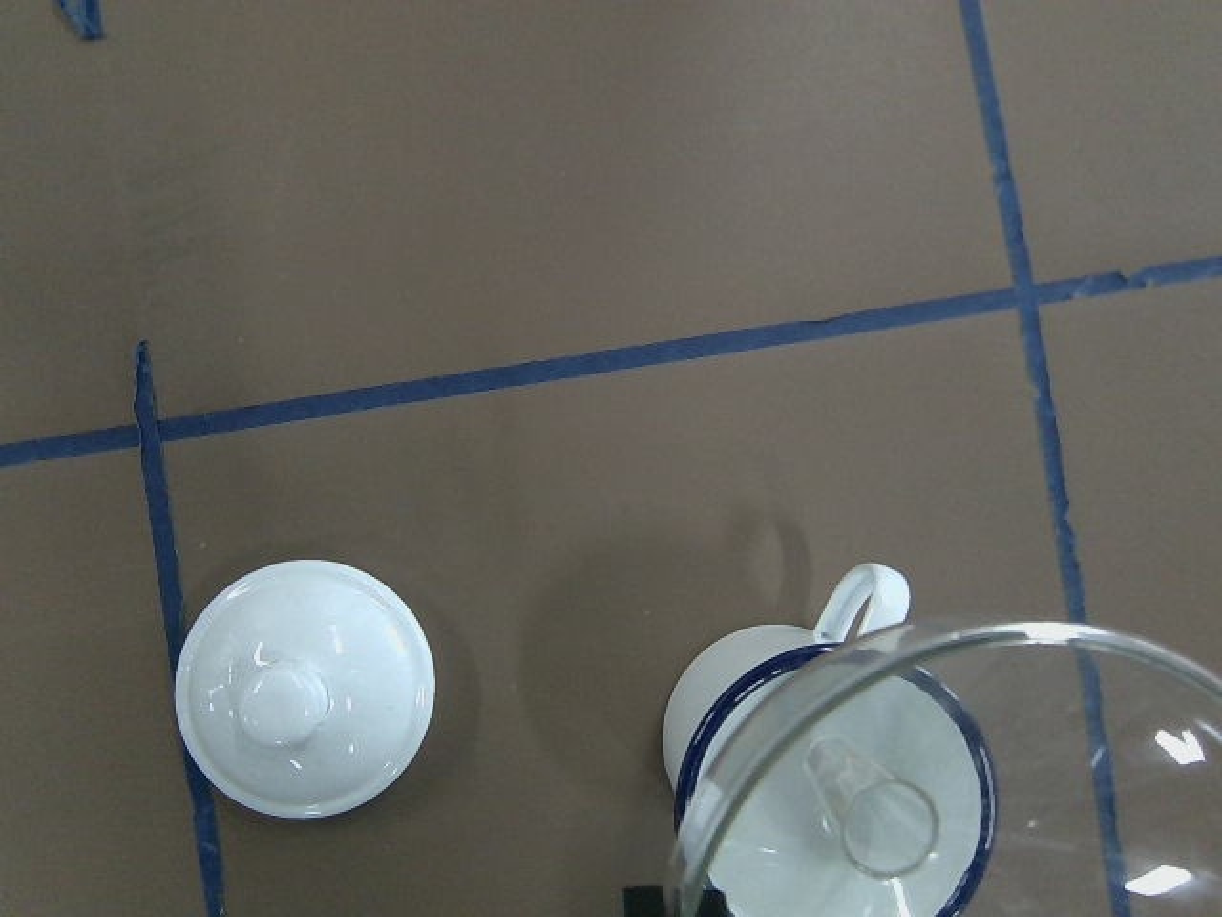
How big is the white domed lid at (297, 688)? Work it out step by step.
Actual size ~ 10.5 cm
Edge pixels: (176, 688), (434, 688)
Size in the image = 434 - 176 = 258 px
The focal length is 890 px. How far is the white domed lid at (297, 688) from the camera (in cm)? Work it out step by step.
Depth = focal length * actual size / size in the image = 890 * 10.5 / 258 = 36.2 cm
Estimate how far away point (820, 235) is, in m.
0.406
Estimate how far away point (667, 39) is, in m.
0.406
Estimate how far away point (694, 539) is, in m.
0.399
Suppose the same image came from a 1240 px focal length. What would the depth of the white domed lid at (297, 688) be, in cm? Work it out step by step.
Depth = focal length * actual size / size in the image = 1240 * 10.5 / 258 = 50.5 cm
